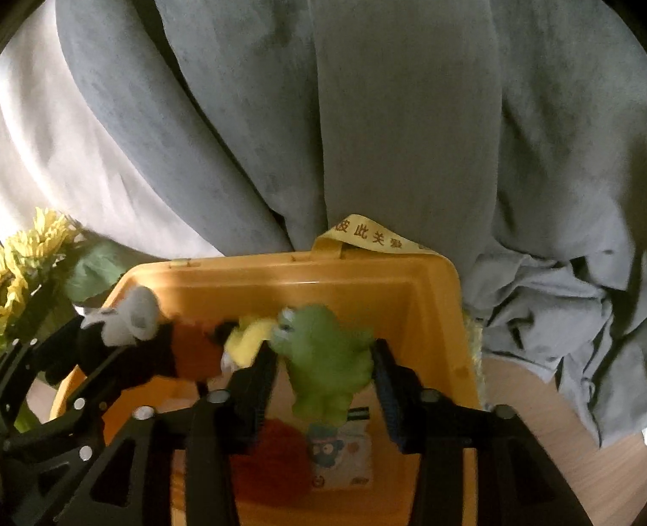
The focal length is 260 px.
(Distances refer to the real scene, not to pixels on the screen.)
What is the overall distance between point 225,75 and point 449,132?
0.434ft

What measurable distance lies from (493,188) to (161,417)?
21.8cm

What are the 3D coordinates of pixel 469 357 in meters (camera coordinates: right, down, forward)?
(0.075, 0.048, 0.113)

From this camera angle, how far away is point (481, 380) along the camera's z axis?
22.0cm

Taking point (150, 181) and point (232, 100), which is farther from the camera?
point (150, 181)

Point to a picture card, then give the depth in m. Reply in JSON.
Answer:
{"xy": [340, 457], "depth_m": 0.164}

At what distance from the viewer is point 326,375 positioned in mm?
91

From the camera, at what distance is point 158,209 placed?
27.3 centimetres

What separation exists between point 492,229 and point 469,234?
0.090m

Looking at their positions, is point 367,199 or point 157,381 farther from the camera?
point 157,381

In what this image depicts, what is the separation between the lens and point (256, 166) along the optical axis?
172mm

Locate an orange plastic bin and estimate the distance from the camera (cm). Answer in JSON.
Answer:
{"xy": [430, 290], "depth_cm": 15.7}

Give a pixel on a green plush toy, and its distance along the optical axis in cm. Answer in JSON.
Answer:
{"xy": [323, 359], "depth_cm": 9.3}

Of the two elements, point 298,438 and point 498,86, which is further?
point 298,438

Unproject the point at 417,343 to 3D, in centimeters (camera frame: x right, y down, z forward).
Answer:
(6.4, 5.4, 16.6)

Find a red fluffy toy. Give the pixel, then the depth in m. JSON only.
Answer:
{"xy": [277, 461], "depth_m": 0.146}

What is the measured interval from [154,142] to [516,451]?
0.779ft

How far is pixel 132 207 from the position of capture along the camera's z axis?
0.248 metres

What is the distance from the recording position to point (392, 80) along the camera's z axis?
0.102 metres

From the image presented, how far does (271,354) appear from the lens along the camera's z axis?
0.099 meters

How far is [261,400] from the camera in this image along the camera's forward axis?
75 mm
